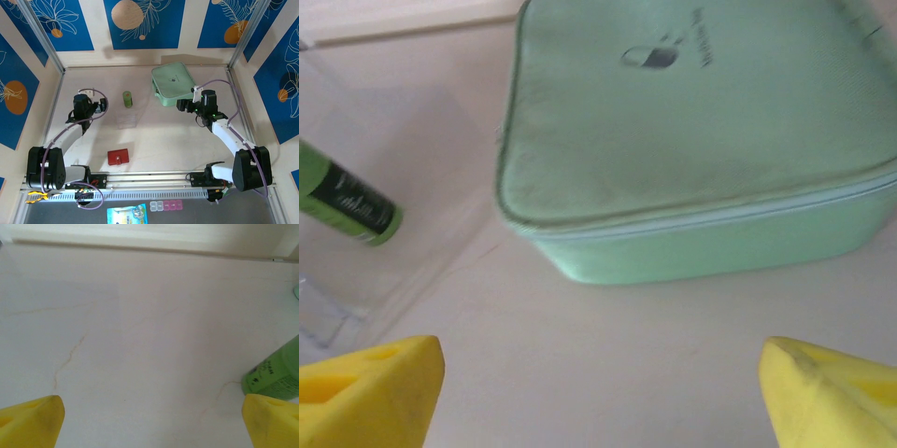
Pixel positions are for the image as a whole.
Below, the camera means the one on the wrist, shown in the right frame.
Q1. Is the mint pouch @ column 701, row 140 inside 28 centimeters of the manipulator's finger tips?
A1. yes

